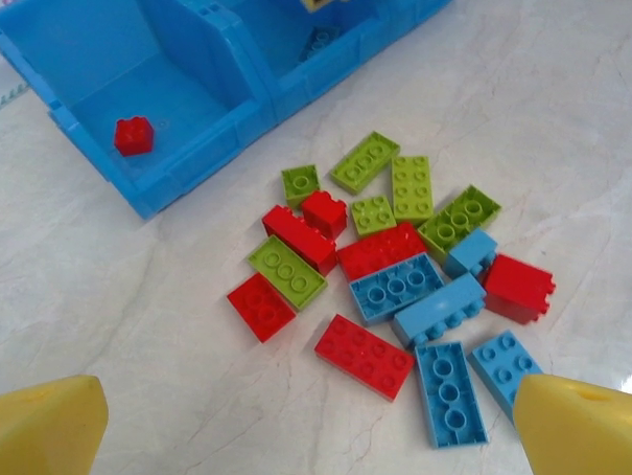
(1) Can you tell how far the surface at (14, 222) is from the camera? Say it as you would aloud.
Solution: Forty centimetres.
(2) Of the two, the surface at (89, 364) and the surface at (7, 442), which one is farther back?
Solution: The surface at (89, 364).
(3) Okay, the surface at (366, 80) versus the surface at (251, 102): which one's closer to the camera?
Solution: The surface at (251, 102).
